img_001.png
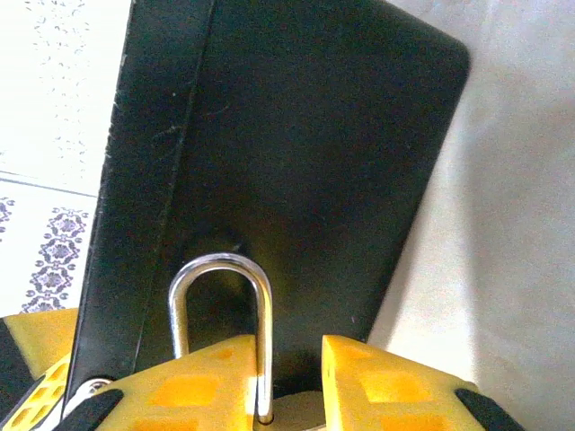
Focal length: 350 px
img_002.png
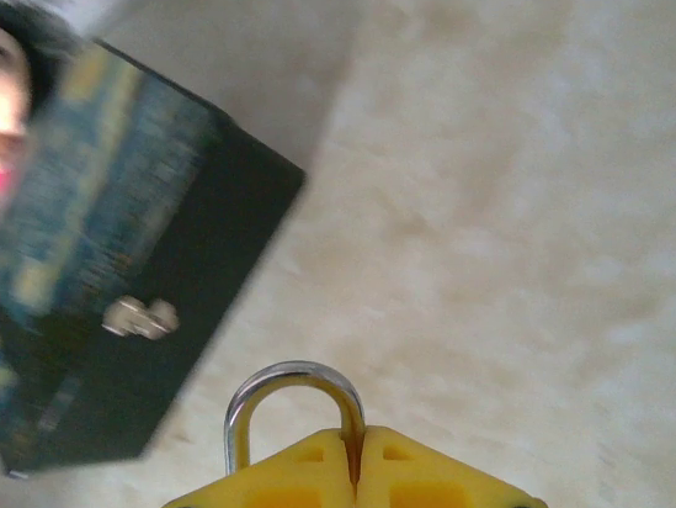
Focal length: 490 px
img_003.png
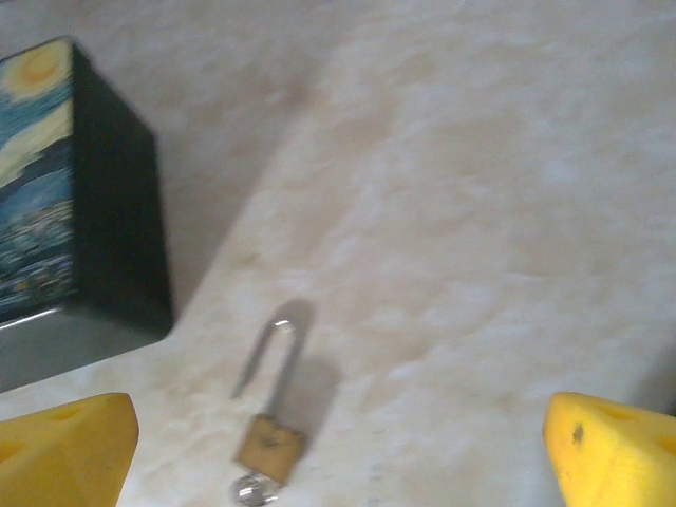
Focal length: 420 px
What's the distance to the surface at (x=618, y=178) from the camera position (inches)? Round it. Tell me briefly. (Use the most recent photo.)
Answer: Roughly 9 inches from the viewpoint.
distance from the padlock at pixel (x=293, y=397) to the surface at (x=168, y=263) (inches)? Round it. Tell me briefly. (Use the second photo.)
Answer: About 4 inches, straight-line.
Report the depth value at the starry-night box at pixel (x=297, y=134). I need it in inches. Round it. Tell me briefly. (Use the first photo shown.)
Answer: 3 inches, roughly.
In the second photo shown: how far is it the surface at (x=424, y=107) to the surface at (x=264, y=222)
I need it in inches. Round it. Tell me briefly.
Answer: Roughly 5 inches.
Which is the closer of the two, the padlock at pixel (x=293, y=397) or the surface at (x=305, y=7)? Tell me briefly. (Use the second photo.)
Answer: Looks like the padlock at pixel (x=293, y=397).
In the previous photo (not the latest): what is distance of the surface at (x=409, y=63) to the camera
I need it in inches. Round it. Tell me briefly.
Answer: The surface at (x=409, y=63) sits about 12 inches away.
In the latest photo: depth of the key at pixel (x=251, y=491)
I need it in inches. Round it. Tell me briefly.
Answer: That's 8 inches.
